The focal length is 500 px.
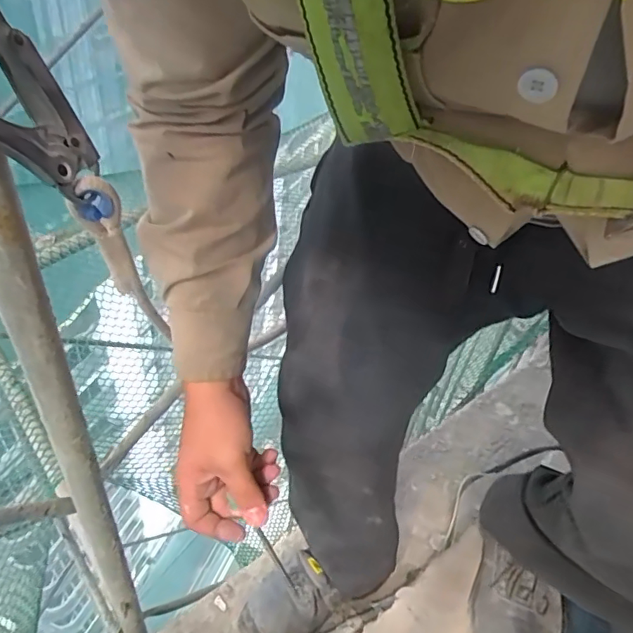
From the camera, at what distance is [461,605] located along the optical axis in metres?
0.771

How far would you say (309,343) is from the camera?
562 millimetres

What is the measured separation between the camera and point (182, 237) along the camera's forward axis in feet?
1.298

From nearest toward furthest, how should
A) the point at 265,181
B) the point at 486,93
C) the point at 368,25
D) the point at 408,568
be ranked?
the point at 368,25
the point at 486,93
the point at 265,181
the point at 408,568

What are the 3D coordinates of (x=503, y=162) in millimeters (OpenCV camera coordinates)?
(104, -86, 301)

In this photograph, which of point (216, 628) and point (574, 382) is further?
point (216, 628)

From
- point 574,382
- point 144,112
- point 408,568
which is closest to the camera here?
point 144,112

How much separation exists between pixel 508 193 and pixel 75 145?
1.038ft

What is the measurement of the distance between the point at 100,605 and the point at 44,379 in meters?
2.397

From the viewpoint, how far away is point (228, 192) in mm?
404

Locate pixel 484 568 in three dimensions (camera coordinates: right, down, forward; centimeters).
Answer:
(24.7, 38.1, 78.3)

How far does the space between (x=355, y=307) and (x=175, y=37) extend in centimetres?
30.2

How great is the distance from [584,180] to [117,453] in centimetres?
71.5

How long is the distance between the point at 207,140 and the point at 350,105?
0.171 meters

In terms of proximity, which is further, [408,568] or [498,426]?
[498,426]

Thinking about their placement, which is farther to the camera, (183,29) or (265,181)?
(265,181)

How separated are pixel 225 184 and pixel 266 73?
0.282 ft

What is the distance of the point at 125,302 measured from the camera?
149.2cm

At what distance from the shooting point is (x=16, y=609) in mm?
1070

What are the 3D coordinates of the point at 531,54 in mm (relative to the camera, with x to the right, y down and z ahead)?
(81, -101, 208)

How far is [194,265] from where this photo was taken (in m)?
0.402

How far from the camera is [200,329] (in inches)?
16.52

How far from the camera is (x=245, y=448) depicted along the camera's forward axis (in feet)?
1.376
